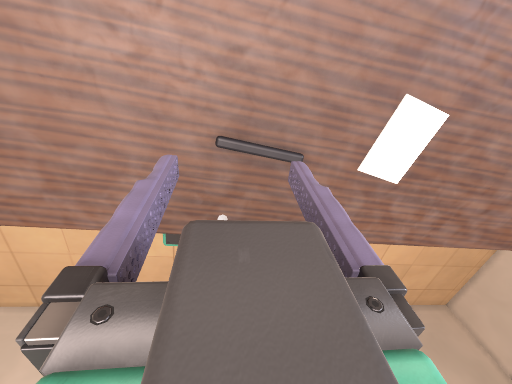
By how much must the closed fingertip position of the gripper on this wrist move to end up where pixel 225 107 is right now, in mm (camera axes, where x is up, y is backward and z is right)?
(100, -149, -28)

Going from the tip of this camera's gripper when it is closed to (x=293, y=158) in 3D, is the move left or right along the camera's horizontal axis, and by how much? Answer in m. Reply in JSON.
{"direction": "right", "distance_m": 0.073}

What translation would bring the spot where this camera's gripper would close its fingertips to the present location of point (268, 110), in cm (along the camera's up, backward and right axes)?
(9.9, -15.7, 3.3)

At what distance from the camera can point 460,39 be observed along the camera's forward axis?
30.4 centimetres

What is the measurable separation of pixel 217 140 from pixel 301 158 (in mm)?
132

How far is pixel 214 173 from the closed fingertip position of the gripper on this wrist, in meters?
0.20

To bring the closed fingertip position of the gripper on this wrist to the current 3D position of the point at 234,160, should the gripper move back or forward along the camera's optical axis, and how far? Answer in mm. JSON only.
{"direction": "forward", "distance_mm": 190}

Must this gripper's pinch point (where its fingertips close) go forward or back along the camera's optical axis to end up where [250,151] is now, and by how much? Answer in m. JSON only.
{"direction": "forward", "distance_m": 0.173}

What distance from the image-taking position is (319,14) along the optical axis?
0.896 feet

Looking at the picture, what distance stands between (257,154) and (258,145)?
0.54 inches

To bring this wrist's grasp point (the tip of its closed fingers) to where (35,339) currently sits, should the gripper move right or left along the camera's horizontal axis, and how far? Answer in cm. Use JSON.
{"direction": "left", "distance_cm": 3.7}

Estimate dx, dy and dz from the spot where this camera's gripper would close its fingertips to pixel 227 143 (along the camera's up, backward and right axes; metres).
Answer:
(0.053, -0.163, -0.027)

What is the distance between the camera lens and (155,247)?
4.632ft

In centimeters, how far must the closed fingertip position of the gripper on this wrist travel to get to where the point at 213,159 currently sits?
19.6

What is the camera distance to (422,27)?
292 millimetres

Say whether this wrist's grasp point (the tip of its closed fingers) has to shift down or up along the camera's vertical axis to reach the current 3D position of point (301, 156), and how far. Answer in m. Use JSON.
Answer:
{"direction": "up", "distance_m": 0.038}

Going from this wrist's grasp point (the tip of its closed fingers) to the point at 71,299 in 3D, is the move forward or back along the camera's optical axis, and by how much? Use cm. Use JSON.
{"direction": "back", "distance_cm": 10.5}

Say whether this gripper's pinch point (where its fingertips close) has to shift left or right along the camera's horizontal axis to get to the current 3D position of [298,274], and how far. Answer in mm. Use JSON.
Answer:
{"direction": "right", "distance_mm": 22}

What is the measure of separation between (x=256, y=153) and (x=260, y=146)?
0.01 m

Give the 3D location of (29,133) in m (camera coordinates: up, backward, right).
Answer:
(0.079, -0.305, -0.305)
